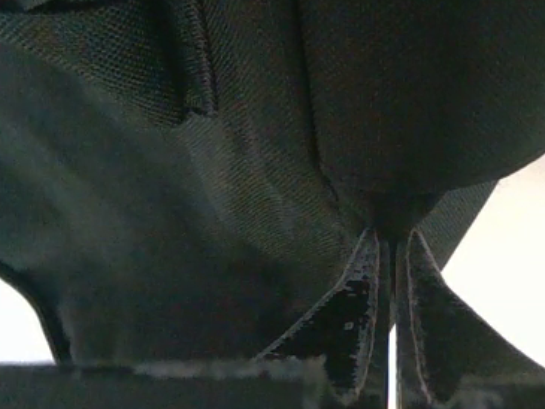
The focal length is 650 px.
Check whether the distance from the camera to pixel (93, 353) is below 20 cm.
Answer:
no
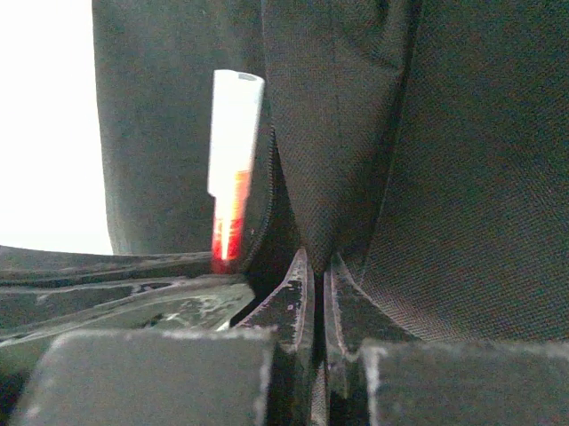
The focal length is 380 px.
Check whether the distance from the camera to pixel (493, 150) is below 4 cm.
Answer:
no
